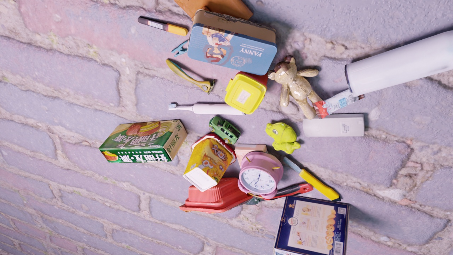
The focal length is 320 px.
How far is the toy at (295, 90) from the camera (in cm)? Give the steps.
Edges: (269, 71), (322, 100)
Physical size: about 13.0 cm
Apparent size = sqrt((322 - 269)^2 + (100 - 71)^2) = 60 px
Depth = focal length * physical size / apparent size = 320 * 13.0 / 60 = 69.3 cm
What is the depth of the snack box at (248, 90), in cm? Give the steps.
Edges: (225, 90), (266, 90)
Physical size: about 9.0 cm
Apparent size = 266 - 225 = 41 px
Depth = focal length * physical size / apparent size = 320 * 9.0 / 41 = 70.2 cm
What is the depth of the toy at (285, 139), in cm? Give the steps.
Edges: (276, 122), (290, 153)
Physical size: about 8.6 cm
Apparent size = sqrt((290 - 276)^2 + (153 - 122)^2) = 34 px
Depth = focal length * physical size / apparent size = 320 * 8.6 / 34 = 80.9 cm
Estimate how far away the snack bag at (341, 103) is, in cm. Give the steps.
Edges: (317, 115), (363, 94)
Physical size: about 10.7 cm
Apparent size = sqrt((363 - 317)^2 + (115 - 94)^2) = 51 px
Depth = focal length * physical size / apparent size = 320 * 10.7 / 51 = 67.1 cm
